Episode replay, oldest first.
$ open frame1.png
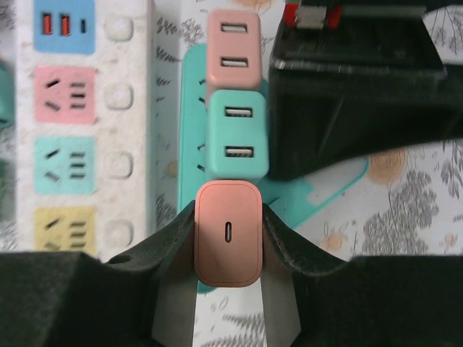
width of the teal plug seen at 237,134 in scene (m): 0.025
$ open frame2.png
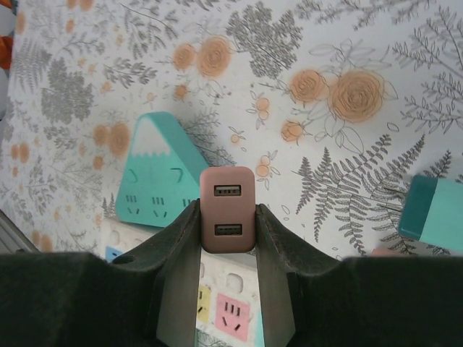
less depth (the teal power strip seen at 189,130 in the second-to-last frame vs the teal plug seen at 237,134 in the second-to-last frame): teal plug
